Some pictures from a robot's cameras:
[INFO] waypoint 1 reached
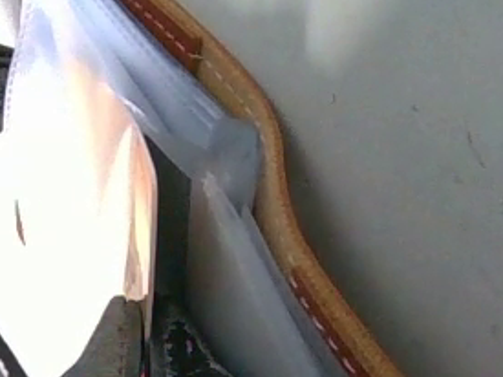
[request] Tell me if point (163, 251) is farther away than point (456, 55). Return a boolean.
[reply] true
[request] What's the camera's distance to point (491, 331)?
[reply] Roughly 95 millimeters from the viewpoint.
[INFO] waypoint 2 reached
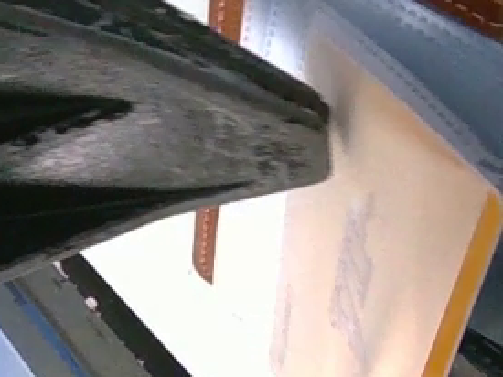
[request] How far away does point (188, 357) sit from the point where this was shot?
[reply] 254 millimeters or so.
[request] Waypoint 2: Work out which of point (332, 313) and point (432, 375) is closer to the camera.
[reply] Point (432, 375), it seems.
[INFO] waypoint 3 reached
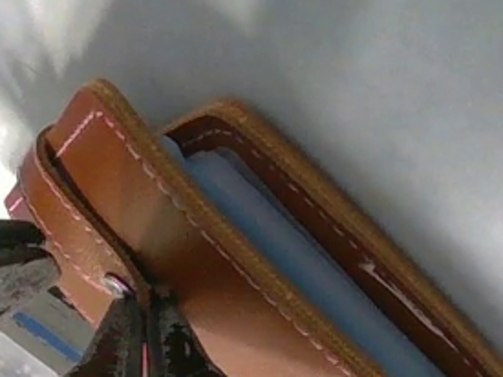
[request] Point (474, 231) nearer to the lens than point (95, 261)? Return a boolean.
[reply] true
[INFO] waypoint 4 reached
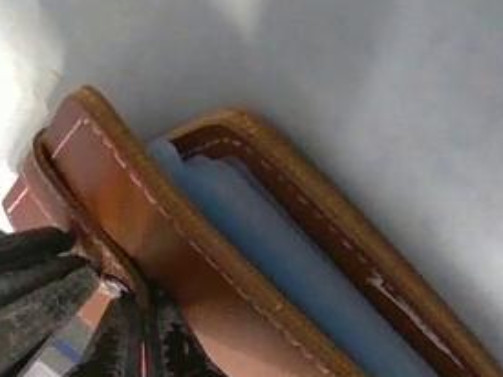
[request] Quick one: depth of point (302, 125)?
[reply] I'd say 100 millimeters.
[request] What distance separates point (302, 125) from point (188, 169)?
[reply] I get 20 millimeters.
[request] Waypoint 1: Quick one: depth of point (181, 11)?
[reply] Point (181, 11) sits about 123 millimeters away.
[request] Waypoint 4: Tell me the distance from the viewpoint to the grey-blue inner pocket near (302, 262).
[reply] About 111 millimeters from the camera.
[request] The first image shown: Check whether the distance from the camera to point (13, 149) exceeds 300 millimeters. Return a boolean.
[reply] false
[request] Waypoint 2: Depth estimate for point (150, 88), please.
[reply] Approximately 117 millimeters.
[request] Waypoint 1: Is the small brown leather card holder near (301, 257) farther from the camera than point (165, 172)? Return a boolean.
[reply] false
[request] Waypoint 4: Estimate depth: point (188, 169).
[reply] Somewhere near 112 millimeters.
